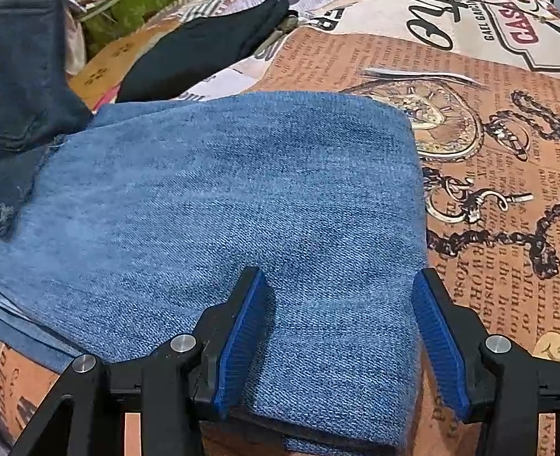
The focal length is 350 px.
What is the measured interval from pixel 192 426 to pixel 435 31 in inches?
16.63

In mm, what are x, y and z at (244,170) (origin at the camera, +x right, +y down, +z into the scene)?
(-17, -27, 162)

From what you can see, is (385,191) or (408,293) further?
(385,191)

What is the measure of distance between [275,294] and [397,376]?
51 mm

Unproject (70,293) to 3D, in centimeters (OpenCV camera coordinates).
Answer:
(-9.6, 3.2, 13.6)

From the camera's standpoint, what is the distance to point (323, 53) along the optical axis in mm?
346

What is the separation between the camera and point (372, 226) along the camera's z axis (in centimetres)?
13.4

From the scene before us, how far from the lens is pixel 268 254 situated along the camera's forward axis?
133 mm

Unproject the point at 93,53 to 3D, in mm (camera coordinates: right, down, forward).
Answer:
(-1098, -928, 1580)

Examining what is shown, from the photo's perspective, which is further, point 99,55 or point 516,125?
point 99,55

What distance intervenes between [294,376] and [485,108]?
284 millimetres

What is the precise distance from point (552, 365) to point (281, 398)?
7.6 centimetres

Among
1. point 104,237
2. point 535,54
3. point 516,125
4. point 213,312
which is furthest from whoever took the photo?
point 535,54

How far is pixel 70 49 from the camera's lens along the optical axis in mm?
1431

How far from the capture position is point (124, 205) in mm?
172

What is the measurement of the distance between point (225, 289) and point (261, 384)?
0.04 m

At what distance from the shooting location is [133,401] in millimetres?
72

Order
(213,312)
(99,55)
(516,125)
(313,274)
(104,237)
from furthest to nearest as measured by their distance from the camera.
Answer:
(99,55)
(516,125)
(104,237)
(313,274)
(213,312)

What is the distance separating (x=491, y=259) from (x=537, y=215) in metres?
0.06

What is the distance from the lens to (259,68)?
0.35 metres

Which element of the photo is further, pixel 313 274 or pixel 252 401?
pixel 313 274

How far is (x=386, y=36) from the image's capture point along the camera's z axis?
0.34 metres

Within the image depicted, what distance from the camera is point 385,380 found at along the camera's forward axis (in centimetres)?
9.5
